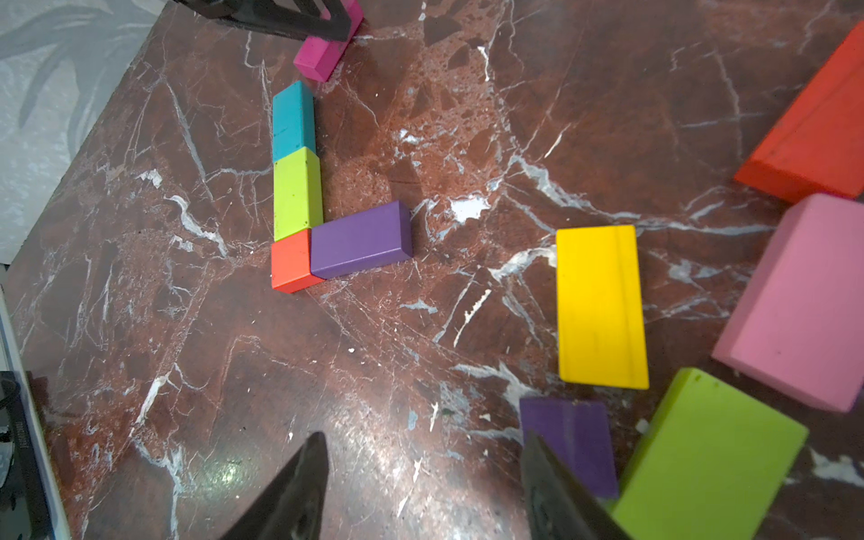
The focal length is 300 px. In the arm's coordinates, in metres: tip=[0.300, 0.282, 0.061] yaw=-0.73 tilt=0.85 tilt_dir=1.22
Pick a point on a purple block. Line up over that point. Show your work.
Purple block: at (358, 242)
Where the gripper would land: (466, 422)
Error right in the image ≈ -0.055 m
Error up in the image ≈ 0.085 m
Image right, in the arm's axes = (cos(yaw), sin(yaw)) = (cos(-0.73), sin(-0.73)) = (0.745, -0.667)
Image up, in the arm's axes = (-sin(yaw), cos(yaw)) = (0.667, 0.745)
Move = error right × image right + error up × image up = -0.055 × (0.745, -0.667) + 0.085 × (0.667, 0.745) = (0.016, 0.100) m
Goal = tip + move = (0.300, 0.282) + (0.016, 0.100) = (0.316, 0.382) m
Distance to move = √(0.016² + 0.100²) = 0.101 m
Lined up before moving (within 0.02 m)? 0.101 ≥ 0.02, so no
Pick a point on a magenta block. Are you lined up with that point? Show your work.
Magenta block: at (319, 55)
Where the gripper would land: (466, 422)
Error right in the image ≈ -0.100 m
Error up in the image ≈ 0.234 m
Image right, in the arm's axes = (cos(yaw), sin(yaw)) = (cos(-0.73), sin(-0.73)) = (0.745, -0.667)
Image up, in the arm's axes = (-sin(yaw), cos(yaw)) = (0.667, 0.745)
Move = error right × image right + error up × image up = -0.100 × (0.745, -0.667) + 0.234 × (0.667, 0.745) = (0.082, 0.241) m
Goal = tip + move = (0.300, 0.282) + (0.082, 0.241) = (0.382, 0.523) m
Distance to move = √(0.082² + 0.241²) = 0.255 m
Lined up (within 0.02 m)? 0.255 ≥ 0.02, so no
